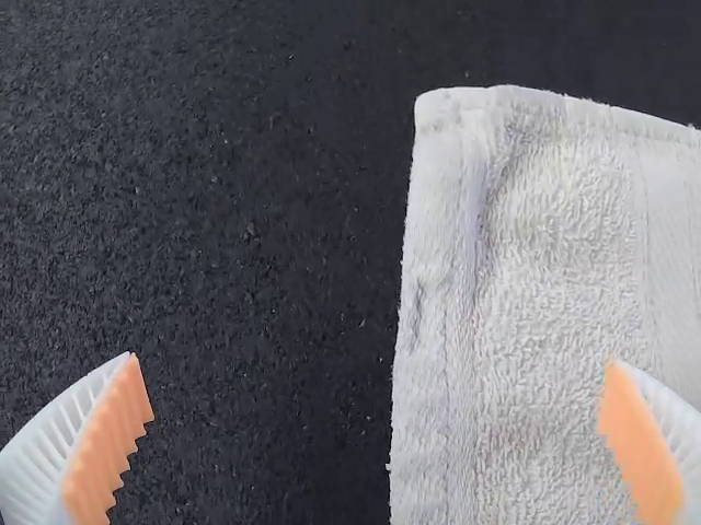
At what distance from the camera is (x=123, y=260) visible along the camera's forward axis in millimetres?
149

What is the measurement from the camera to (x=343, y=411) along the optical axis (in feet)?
0.452

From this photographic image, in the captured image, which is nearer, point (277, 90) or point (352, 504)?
point (352, 504)

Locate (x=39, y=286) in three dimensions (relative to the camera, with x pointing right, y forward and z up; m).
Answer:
(-0.096, 0.147, -0.004)

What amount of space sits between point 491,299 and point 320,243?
0.145 feet

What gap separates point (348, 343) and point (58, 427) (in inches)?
2.85

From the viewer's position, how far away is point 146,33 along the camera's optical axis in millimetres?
173

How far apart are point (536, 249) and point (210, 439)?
93mm

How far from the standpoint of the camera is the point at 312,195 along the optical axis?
0.154m

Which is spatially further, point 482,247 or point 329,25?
point 329,25

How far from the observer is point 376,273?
0.148 m

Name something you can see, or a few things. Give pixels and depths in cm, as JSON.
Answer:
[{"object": "towel", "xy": [559, 275], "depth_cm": 14.6}]

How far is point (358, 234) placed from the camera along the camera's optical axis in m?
0.151

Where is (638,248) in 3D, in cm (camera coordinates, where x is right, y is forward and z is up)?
(7.0, 14.8, 0.7)

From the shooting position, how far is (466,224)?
0.150 metres

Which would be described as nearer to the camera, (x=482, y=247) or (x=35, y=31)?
(x=482, y=247)

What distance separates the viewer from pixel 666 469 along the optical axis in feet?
0.302

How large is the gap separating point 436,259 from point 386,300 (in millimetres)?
16
